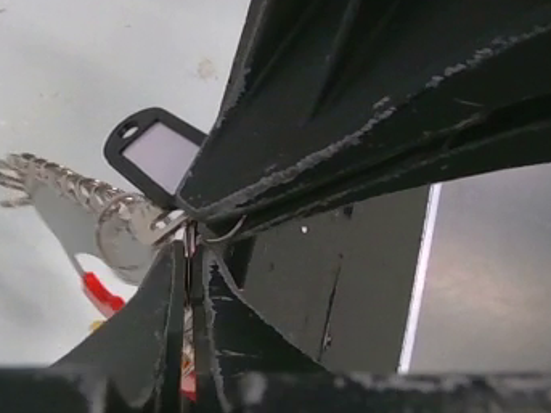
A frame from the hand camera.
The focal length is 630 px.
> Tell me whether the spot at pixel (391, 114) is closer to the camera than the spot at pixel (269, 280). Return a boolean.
True
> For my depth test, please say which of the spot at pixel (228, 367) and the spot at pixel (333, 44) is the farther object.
spot at pixel (333, 44)
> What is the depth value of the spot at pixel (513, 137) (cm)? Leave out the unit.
11.8
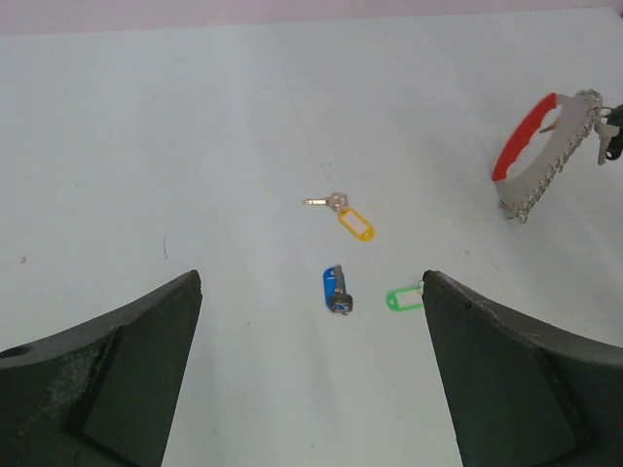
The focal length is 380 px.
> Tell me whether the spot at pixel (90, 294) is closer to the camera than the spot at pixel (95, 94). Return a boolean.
True
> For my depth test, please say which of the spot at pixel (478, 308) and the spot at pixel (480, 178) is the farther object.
spot at pixel (480, 178)
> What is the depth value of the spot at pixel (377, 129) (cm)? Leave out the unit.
52.2
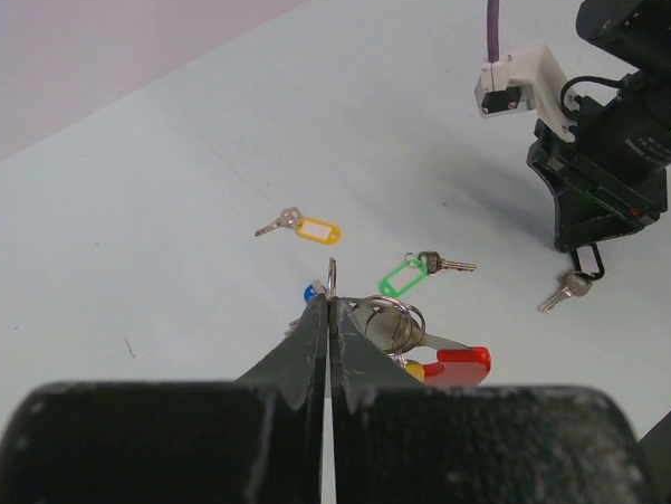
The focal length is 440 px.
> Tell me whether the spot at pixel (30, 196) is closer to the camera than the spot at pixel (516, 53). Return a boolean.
False
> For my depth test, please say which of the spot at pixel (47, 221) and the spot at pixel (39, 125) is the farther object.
spot at pixel (39, 125)
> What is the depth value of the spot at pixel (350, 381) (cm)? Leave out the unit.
7.9
